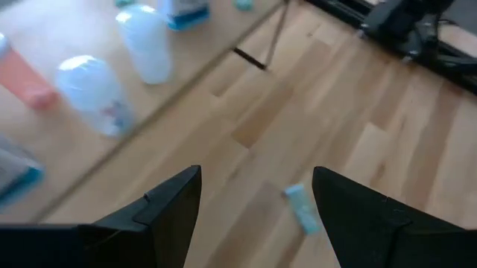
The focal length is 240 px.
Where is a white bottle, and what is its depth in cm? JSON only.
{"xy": [143, 27], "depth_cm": 17.6}
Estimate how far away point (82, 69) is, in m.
0.153
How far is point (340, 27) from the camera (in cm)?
51.1
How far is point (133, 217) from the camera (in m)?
0.061
